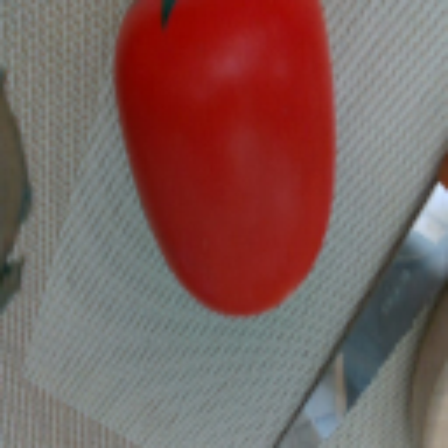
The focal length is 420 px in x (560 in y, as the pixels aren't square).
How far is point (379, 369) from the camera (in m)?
0.14
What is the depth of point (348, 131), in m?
0.12
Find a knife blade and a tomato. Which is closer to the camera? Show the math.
Knife blade: pixel (414, 274), depth ≈ 13.1 cm
Tomato: pixel (225, 106), depth ≈ 8.7 cm
Compare the depths: 8.7 < 13.1
Answer: tomato
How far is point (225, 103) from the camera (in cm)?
8.6
